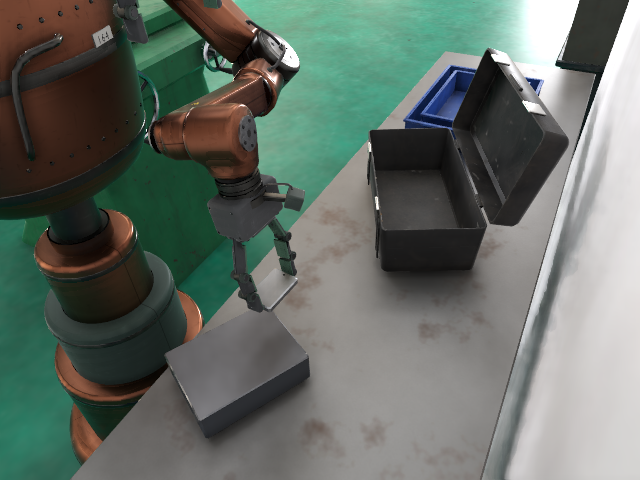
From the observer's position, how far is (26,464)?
4.963 feet

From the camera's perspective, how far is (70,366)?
3.997 feet

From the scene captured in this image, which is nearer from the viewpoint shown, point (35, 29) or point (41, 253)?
point (35, 29)

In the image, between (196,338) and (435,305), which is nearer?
(196,338)

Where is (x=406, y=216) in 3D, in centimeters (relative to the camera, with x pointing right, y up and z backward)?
(20.7, 5.6, -117.8)

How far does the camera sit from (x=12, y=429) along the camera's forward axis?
160.1 centimetres

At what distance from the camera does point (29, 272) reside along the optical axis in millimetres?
2150

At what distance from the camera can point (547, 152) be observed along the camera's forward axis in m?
0.841

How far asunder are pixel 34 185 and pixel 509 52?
385.8 centimetres

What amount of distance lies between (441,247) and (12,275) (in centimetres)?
196.3

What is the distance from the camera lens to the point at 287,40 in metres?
4.170

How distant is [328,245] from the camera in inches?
43.93

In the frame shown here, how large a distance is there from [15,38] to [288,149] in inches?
88.06

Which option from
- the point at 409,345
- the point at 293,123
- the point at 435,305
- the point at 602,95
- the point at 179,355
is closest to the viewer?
the point at 179,355

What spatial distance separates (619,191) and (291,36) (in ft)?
13.500

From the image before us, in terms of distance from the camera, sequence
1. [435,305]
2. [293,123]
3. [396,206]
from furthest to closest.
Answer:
1. [293,123]
2. [396,206]
3. [435,305]

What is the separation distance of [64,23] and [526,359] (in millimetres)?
1048

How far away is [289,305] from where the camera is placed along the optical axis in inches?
38.81

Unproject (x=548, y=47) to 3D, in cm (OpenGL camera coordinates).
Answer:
(179.8, 151.4, -386.3)

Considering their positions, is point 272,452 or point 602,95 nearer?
point 272,452

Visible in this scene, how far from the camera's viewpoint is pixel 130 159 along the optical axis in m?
0.891

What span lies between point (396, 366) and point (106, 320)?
2.136 ft

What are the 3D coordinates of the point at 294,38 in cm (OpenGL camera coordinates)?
(-21.8, 172.4, -420.0)
